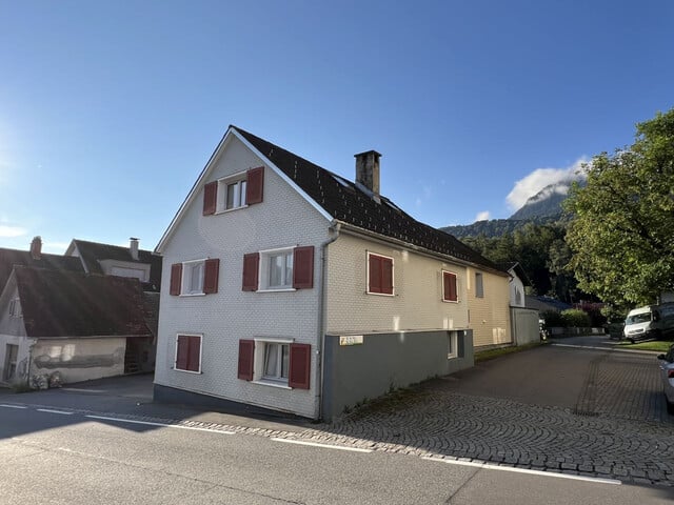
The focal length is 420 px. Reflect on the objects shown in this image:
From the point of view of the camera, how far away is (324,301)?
11.3m

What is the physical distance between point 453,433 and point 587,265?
23.3 metres

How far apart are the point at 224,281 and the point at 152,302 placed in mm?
20551

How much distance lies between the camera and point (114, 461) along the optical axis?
24.1ft

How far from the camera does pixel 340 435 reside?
31.0 feet

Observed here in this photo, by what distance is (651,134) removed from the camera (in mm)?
23000

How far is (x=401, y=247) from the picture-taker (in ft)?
47.2

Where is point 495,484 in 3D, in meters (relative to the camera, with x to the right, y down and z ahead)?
(2.27, 3.33, 6.05)

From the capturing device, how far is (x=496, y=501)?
5.45 metres

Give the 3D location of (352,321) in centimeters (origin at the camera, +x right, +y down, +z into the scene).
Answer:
(44, 197, 1208)

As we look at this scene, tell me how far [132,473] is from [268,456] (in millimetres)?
2258

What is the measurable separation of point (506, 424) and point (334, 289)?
17.3 ft

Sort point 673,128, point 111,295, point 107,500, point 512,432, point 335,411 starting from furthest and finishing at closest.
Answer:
point 111,295 → point 673,128 → point 335,411 → point 512,432 → point 107,500

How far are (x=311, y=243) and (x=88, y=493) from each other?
7.60 m

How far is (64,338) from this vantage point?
2425 centimetres

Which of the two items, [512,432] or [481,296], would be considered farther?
[481,296]

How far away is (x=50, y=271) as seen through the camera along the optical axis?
91.5 feet

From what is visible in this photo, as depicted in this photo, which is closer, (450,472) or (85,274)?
(450,472)

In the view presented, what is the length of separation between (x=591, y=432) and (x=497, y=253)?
69.8 m

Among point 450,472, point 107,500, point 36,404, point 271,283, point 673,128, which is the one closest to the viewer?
point 107,500

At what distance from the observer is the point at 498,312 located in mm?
26047

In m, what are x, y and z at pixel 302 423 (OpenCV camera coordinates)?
(-0.87, 4.34, 10.70)

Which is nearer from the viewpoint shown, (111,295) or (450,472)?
(450,472)
